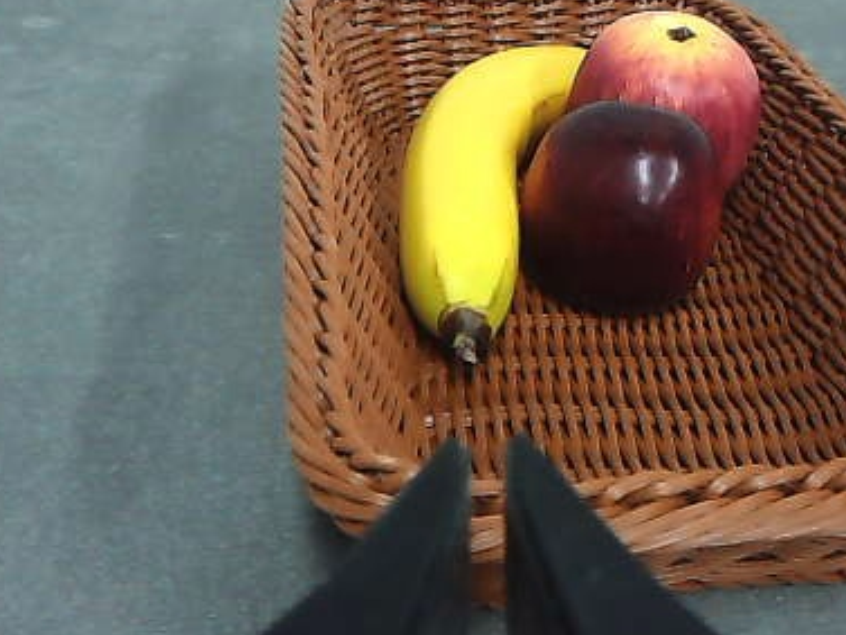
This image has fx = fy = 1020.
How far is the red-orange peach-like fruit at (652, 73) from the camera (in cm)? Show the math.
Real size: about 6.4 cm
Opposite edges: (594, 43), (757, 127)
Apparent size = sqrt((757 - 594)^2 + (127 - 43)^2) = 183 px
Depth = focal length * real size / apparent size = 1020 * 6.4 / 183 = 35.7 cm
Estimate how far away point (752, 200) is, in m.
0.37
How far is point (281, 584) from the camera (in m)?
0.24
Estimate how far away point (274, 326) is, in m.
0.33
